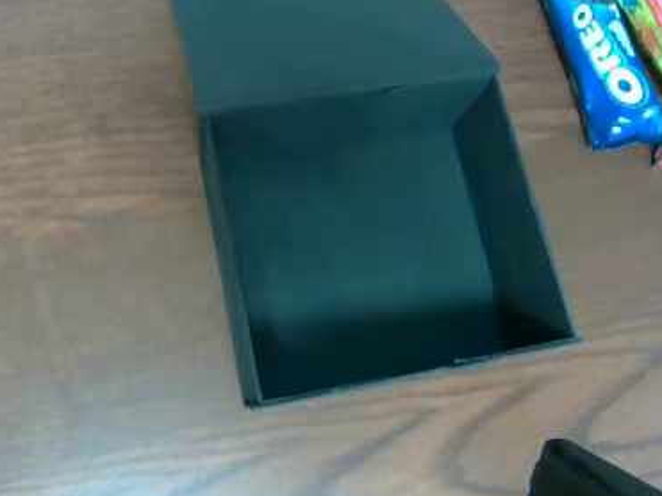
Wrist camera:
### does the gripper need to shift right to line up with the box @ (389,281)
yes

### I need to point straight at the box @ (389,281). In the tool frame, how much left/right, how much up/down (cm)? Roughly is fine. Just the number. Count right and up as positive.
[10, -13]

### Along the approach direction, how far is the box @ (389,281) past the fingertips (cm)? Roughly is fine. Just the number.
31

